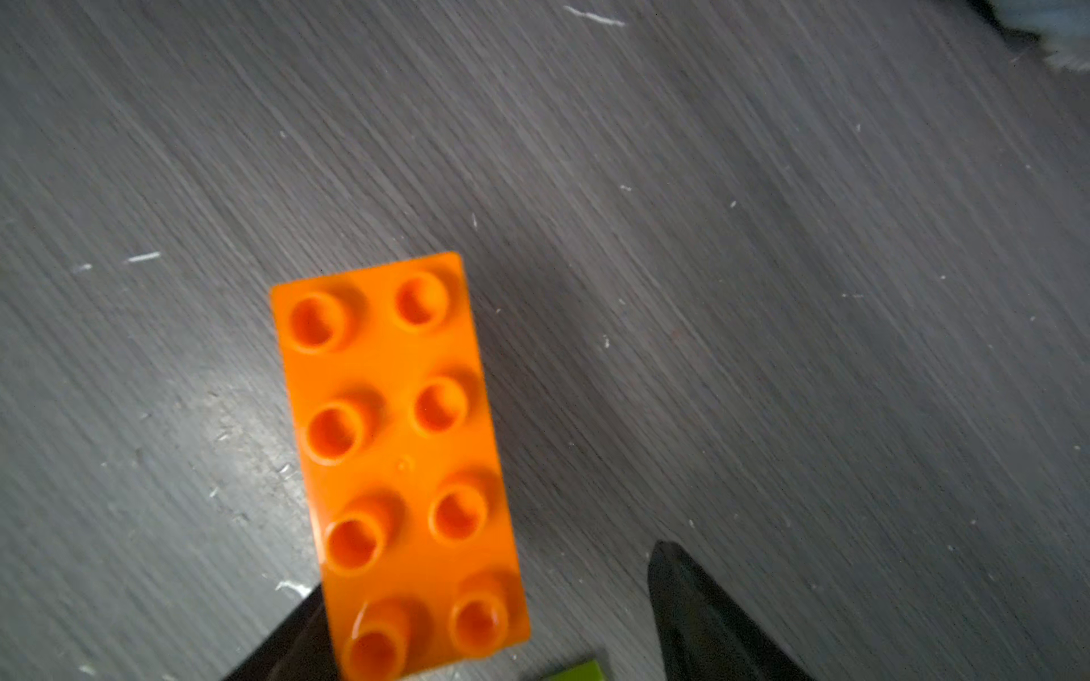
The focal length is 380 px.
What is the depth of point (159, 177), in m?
0.121
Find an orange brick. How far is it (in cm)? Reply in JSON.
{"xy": [399, 457], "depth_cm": 6.1}
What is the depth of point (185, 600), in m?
0.116
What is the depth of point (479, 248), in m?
0.129
